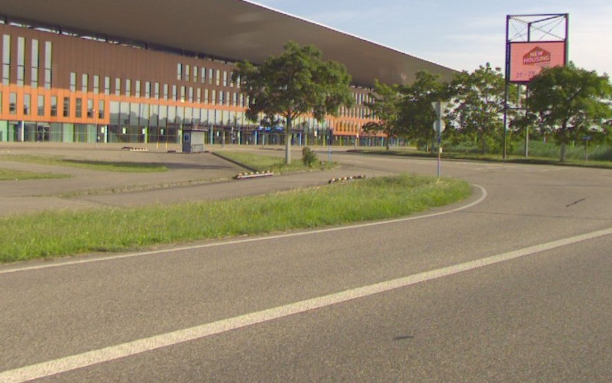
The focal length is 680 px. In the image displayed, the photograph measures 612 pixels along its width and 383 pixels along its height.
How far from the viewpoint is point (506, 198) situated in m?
22.4

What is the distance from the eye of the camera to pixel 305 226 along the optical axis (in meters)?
13.6

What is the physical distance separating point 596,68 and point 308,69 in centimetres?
3187

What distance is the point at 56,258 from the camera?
895cm

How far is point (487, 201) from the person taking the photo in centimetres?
2133

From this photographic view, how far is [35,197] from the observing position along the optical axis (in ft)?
80.7

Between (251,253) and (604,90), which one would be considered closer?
(251,253)

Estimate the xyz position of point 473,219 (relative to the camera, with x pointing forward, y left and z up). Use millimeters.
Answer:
(15673, -3564, -557)

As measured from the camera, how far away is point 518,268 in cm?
923

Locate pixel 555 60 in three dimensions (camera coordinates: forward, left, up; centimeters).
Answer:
(7567, -2571, 1327)

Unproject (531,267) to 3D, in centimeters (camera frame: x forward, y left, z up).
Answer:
(938, -282, -92)

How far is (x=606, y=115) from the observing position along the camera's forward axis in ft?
223

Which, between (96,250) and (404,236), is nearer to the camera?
(96,250)

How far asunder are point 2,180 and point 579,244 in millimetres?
26824

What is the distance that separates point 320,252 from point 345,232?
2.53m

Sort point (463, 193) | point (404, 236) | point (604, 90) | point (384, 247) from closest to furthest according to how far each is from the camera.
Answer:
point (384, 247) < point (404, 236) < point (463, 193) < point (604, 90)

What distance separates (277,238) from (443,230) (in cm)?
355

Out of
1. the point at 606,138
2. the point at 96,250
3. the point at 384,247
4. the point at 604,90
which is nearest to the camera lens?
the point at 96,250

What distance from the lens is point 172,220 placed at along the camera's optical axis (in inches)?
517

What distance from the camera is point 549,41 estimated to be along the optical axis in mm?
75561

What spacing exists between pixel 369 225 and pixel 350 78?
129 feet

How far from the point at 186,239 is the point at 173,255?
164 centimetres

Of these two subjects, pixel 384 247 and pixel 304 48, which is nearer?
pixel 384 247
